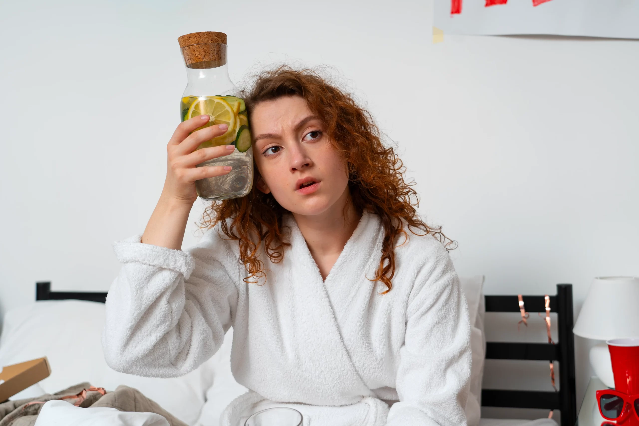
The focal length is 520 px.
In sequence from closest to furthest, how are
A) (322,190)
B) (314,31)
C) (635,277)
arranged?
(322,190) → (635,277) → (314,31)

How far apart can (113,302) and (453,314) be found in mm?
700

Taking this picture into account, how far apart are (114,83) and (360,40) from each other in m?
1.01

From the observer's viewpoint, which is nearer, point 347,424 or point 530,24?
point 347,424

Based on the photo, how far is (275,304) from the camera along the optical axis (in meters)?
1.23

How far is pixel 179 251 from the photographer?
0.96 metres

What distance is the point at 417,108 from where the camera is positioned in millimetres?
1819

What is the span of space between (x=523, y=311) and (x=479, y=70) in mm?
812

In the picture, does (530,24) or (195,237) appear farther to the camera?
(195,237)

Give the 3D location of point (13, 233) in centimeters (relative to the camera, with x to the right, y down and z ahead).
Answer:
(-132, 9, 226)

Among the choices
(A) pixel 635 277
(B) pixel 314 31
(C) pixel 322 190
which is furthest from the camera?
(B) pixel 314 31

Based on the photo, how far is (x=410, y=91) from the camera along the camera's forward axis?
182 centimetres

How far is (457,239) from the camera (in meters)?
1.81

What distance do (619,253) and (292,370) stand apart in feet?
3.84

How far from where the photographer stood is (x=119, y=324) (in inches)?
38.3

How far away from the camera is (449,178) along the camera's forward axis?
1.81m

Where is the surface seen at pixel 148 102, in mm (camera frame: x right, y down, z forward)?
(-679, -438, 2084)

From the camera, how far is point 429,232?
4.08 ft

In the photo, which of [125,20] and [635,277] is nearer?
[635,277]

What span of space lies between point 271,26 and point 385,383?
136 cm

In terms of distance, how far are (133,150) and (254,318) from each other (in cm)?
118

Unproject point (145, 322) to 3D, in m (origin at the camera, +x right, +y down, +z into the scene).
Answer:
(-0.32, 0.20, 0.98)

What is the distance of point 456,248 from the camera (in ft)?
5.90
